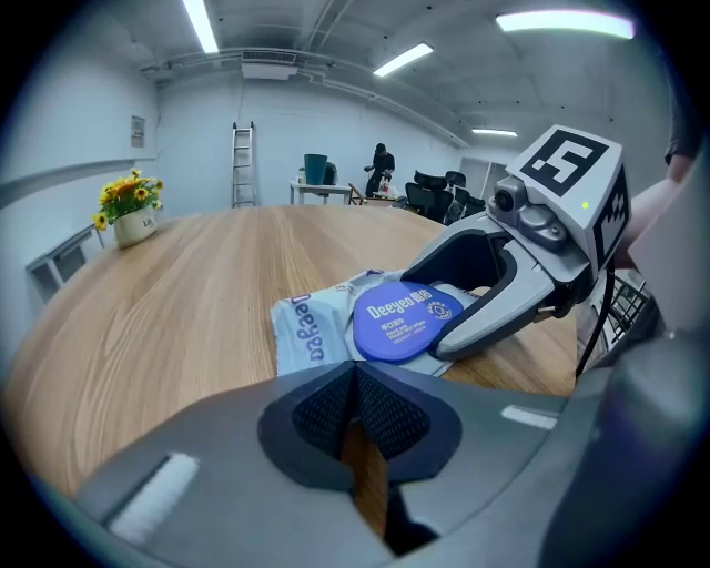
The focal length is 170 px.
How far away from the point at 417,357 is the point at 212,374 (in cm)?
14.4

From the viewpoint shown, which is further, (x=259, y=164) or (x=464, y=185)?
(x=259, y=164)

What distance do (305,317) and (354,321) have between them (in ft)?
0.117

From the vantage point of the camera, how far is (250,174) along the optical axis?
2.668m

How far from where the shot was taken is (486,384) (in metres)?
0.102

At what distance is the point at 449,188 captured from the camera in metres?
1.858

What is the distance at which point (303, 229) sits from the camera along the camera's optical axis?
1.136 feet

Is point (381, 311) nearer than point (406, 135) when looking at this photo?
Yes

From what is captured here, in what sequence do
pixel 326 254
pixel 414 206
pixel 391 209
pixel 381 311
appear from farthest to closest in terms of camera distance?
1. pixel 414 206
2. pixel 391 209
3. pixel 326 254
4. pixel 381 311

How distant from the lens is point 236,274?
184mm

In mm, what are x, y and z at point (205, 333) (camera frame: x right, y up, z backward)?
(-126, -46, -111)

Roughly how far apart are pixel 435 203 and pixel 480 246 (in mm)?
1700

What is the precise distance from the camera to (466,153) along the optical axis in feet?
13.722

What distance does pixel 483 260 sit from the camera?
0.137 m

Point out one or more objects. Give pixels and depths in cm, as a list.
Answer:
- lid (406, 323): 11.8 cm
- pack (307, 332): 11.1 cm

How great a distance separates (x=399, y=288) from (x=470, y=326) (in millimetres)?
71

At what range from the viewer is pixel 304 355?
9.9cm

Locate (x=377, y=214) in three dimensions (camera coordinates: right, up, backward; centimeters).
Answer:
(8.7, 23.5, -58.2)
